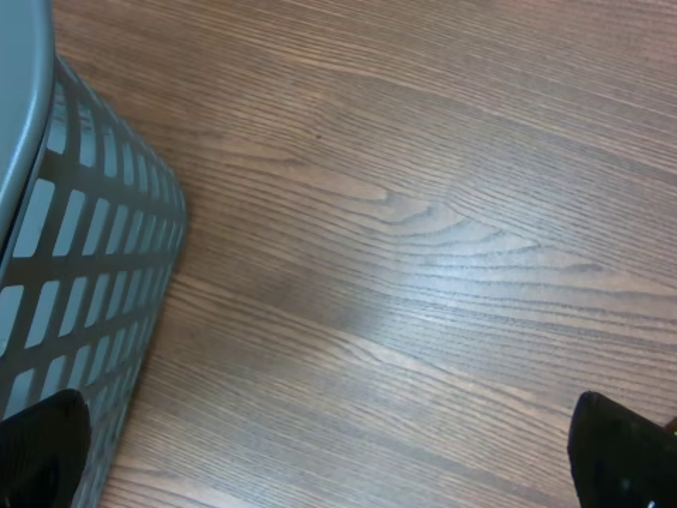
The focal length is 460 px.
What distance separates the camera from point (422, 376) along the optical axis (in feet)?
1.254

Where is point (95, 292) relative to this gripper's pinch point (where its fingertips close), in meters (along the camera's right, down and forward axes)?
(-0.116, -0.015, 0.126)

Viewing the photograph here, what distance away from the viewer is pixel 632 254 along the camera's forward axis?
0.384 metres

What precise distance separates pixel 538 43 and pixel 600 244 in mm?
177

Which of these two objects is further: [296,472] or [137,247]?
[296,472]

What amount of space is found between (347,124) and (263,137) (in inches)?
2.86

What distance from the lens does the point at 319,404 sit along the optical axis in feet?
1.254

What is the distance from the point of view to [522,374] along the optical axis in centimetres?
38.2

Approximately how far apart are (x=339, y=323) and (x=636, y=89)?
1.040 feet

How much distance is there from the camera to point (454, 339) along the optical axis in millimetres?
383

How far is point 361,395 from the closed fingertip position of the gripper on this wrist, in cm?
30.0

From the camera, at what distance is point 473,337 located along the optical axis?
38.3cm

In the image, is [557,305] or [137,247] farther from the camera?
[557,305]

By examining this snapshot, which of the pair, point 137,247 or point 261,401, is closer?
point 137,247

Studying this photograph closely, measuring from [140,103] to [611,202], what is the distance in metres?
0.408

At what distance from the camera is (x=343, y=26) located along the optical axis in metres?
0.392

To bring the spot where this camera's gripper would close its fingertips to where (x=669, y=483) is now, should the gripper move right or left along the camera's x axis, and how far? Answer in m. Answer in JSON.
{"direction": "right", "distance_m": 0.052}

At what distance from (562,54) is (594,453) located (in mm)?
395

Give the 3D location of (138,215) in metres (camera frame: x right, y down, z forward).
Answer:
(-0.111, -0.021, 0.249)

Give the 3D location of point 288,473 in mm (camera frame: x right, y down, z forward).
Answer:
(-42, 184, 381)

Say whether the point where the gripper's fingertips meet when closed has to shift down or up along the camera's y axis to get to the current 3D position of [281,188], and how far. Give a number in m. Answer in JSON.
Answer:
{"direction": "up", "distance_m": 0.090}

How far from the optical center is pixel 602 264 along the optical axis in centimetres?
38.4

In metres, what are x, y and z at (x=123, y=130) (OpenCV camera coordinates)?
(-0.109, -0.062, 0.227)

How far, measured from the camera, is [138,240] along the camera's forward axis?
10.26 inches

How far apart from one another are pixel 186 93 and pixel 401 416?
12.97 inches
